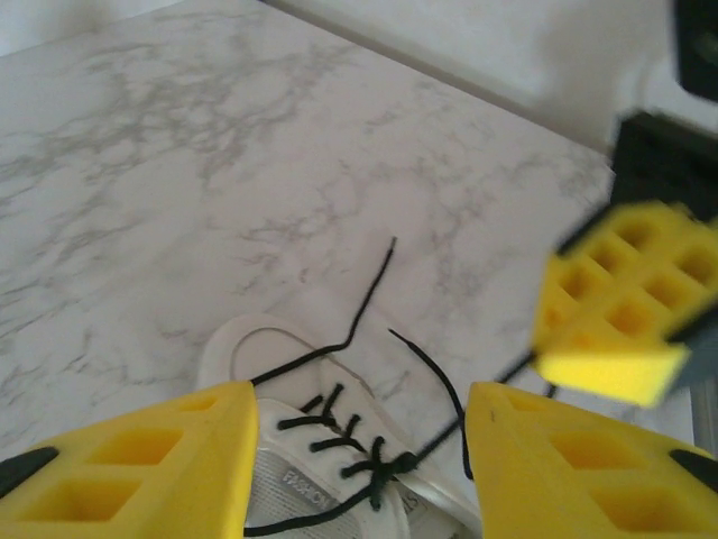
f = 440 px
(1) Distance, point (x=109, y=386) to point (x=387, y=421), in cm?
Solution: roughly 16.4 cm
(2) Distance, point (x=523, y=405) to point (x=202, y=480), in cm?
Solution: roughly 5.6 cm
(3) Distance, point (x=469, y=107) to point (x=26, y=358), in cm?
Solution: roughly 54.6 cm
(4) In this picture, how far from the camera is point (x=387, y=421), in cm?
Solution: roughly 22.2 cm
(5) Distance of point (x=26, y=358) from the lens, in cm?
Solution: roughly 25.5 cm
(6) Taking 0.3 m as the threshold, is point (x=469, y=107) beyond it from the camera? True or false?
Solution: true
